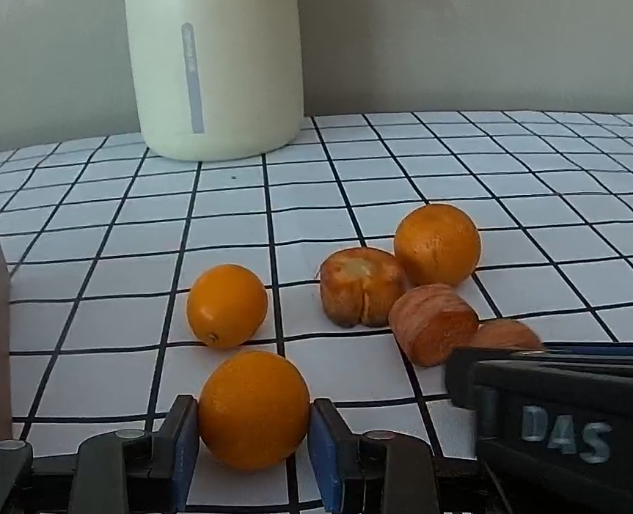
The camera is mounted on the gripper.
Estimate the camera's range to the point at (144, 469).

~9.6 cm

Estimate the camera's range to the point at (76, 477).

~7.8 cm

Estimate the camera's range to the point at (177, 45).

~34.4 cm

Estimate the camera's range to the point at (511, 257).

~26.7 cm

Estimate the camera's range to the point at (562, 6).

~48.8 cm

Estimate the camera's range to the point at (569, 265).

~25.8 cm

